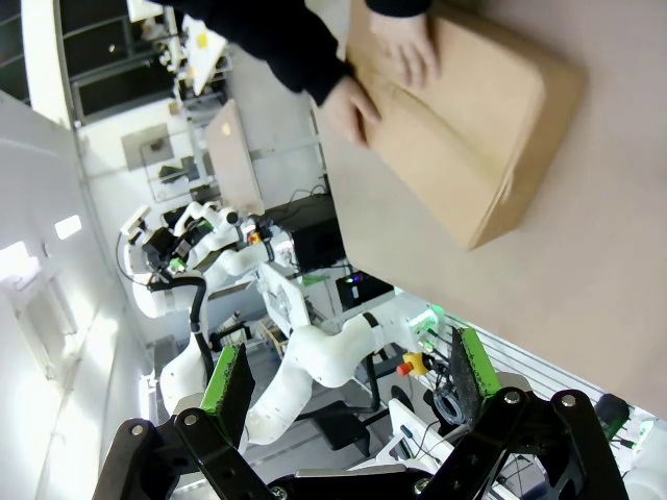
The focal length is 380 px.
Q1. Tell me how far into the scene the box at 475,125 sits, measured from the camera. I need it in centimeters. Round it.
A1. Approx. 40 centimeters.

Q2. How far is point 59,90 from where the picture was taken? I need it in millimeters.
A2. Approx. 4025 millimeters.

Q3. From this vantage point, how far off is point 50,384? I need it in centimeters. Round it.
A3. Approx. 208 centimeters.

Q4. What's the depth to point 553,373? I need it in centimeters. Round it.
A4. Approx. 70 centimeters.

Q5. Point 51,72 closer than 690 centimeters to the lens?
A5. Yep.

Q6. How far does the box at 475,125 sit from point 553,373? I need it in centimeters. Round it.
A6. Approx. 58 centimeters.

